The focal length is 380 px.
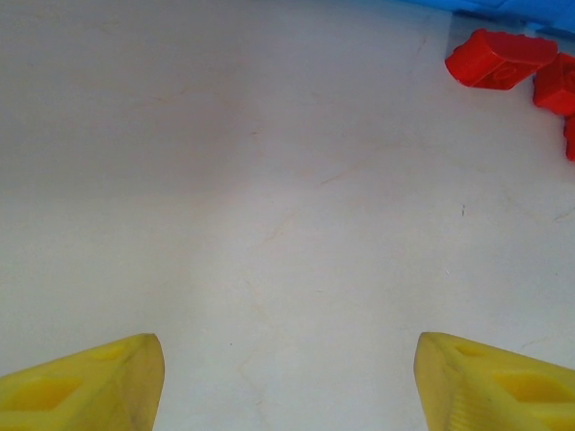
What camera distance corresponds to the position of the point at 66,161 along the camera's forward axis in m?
0.172

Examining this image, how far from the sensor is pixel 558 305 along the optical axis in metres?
0.236

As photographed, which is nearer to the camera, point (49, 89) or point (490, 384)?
point (490, 384)

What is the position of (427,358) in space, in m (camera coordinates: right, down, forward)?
(0.032, 0.033, 0.087)

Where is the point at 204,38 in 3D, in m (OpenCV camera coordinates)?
(-0.046, -0.099, 0.208)

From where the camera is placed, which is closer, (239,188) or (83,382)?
(83,382)

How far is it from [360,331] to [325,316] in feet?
0.068

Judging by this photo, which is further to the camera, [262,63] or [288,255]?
[262,63]

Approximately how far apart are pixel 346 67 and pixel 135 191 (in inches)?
5.69

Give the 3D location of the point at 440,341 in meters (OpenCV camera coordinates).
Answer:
(0.034, 0.028, 0.084)

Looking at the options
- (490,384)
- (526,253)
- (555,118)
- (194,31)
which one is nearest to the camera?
(490,384)

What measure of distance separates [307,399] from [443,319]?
3.46 inches

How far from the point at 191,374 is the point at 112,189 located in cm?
9.2

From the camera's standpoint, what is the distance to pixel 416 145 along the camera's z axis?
0.233m

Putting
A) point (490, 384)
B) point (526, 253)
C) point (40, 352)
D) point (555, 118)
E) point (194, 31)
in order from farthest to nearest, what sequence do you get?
1. point (555, 118)
2. point (526, 253)
3. point (194, 31)
4. point (40, 352)
5. point (490, 384)

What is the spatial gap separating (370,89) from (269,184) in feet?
0.304

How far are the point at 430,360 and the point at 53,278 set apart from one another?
0.499 feet

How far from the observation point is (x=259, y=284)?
185mm

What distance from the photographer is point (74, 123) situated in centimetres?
17.7

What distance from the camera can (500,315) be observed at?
0.222m

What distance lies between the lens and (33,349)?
0.498 ft

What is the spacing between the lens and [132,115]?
0.611 feet

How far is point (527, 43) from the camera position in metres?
0.238
